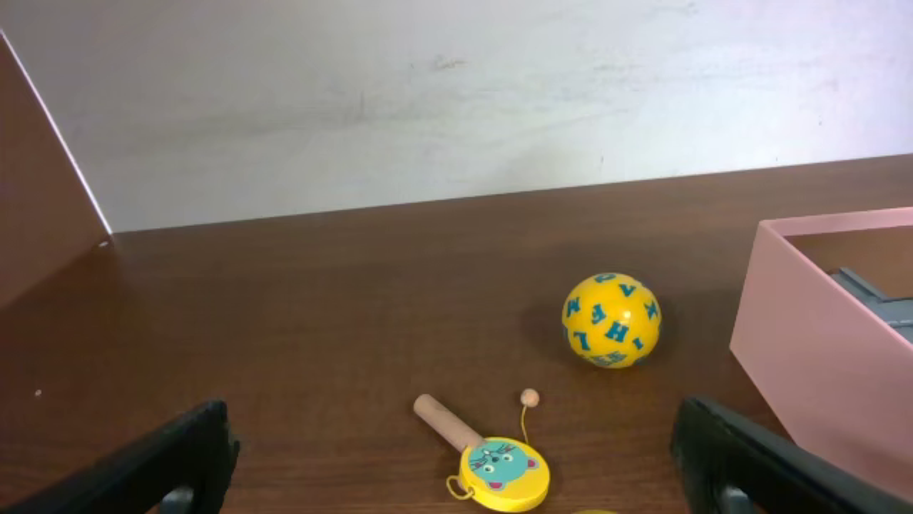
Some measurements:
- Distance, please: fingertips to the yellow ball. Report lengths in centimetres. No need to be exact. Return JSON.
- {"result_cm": 24}
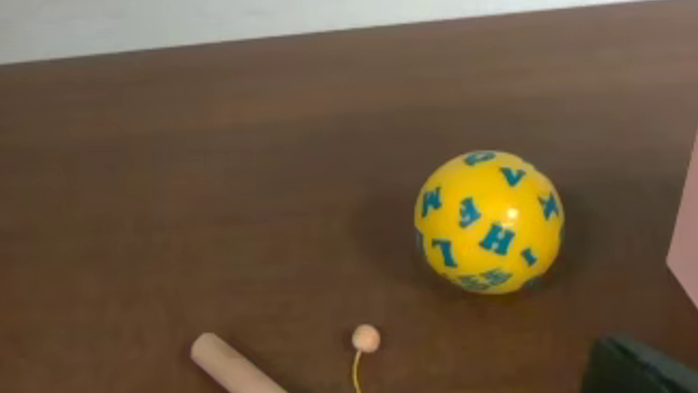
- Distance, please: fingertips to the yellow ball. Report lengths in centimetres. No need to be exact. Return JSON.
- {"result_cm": 24}
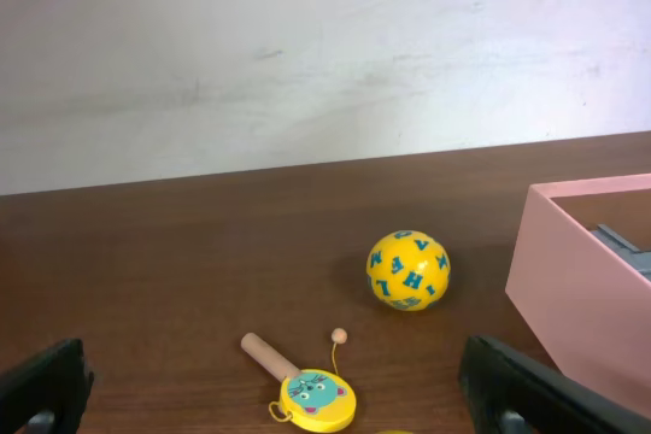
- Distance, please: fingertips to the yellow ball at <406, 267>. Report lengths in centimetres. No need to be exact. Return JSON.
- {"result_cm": 24}
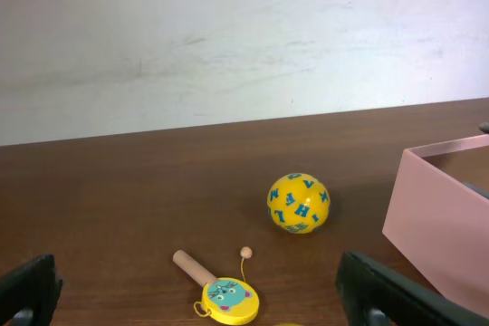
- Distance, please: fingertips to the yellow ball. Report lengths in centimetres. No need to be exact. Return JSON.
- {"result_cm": 24}
